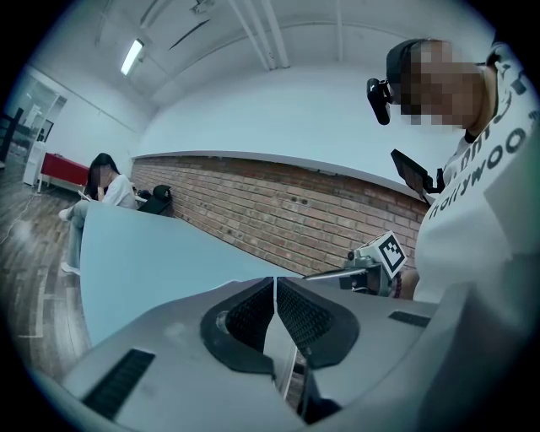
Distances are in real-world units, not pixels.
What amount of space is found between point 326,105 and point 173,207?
1.777m

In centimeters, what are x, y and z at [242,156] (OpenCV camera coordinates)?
(-24.2, -47.1, 96.5)

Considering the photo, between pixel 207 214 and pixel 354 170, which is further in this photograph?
pixel 207 214

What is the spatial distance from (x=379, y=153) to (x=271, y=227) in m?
0.849

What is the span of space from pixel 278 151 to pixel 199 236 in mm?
797

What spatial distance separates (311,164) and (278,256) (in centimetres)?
63.4

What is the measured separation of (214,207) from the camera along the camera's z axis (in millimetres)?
1038

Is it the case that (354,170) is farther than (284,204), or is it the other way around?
(284,204)

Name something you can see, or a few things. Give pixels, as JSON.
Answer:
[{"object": "seated person", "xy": [105, 190]}]

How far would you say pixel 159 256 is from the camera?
1.179 ft

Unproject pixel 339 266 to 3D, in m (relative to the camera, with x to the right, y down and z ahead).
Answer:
(0.402, 0.310, 0.686)

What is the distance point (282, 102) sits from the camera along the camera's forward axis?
0.898 metres

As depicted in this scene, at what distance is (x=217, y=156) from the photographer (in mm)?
1163

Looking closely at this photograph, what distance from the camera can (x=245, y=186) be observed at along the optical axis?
38.83 inches

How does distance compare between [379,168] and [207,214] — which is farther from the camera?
[207,214]

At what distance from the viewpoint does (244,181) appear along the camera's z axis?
1.000 meters

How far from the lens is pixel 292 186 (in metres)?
0.874

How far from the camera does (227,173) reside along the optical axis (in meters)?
1.074
